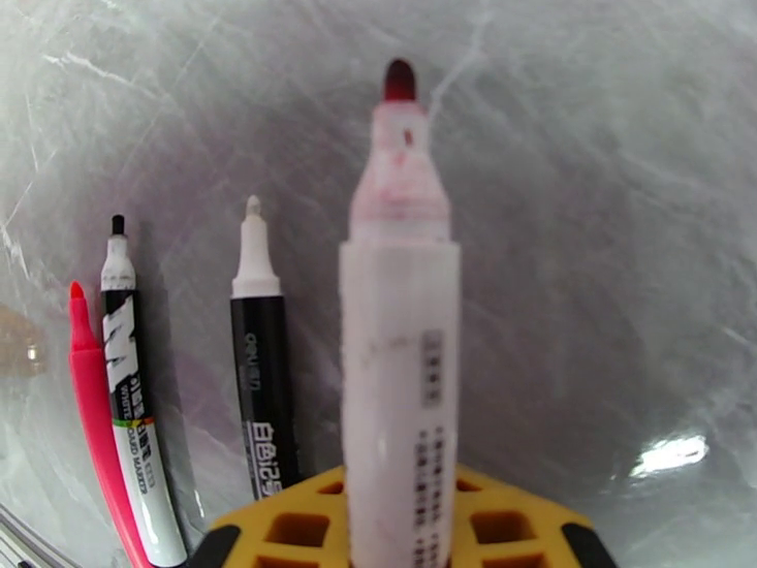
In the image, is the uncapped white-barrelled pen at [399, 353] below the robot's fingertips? no
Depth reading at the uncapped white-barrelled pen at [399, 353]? around 48 millimetres
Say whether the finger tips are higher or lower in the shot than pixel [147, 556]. higher
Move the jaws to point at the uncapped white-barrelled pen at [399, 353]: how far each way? 3 millimetres to the left, 53 millimetres up
